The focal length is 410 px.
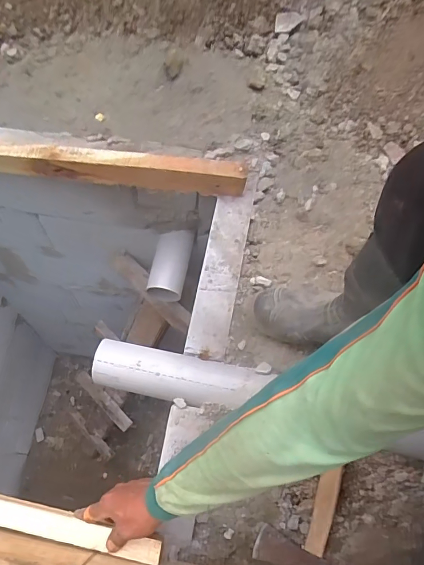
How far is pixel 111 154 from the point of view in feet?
2.699

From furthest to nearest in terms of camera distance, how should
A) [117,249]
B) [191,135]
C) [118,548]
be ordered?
[117,249] > [191,135] > [118,548]

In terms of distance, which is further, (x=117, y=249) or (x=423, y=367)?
(x=117, y=249)

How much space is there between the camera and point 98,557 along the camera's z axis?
1.659 ft

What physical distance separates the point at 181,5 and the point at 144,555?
1185 millimetres

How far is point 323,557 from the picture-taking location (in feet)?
1.901

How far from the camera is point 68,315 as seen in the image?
151.0 cm

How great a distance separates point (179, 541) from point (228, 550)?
0.079m

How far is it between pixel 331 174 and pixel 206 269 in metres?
0.340

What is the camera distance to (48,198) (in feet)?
3.230

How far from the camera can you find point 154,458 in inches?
76.91

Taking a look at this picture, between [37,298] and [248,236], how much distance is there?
0.944 meters

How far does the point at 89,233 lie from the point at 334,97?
0.650m

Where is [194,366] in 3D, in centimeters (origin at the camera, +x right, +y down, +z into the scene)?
(-3.6, 15.5, 70.0)

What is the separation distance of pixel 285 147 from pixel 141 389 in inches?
23.31

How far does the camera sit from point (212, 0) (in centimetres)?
106.9

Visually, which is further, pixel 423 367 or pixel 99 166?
pixel 99 166

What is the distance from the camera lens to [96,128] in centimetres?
95.0

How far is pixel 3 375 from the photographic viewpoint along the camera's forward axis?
1592 mm

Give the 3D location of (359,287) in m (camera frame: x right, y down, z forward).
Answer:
(0.176, 0.015, 0.541)

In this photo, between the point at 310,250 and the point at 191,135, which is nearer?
the point at 310,250

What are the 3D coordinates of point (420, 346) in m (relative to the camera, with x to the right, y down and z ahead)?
(0.139, 0.049, 0.298)

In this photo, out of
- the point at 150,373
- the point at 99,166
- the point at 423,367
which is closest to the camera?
the point at 423,367
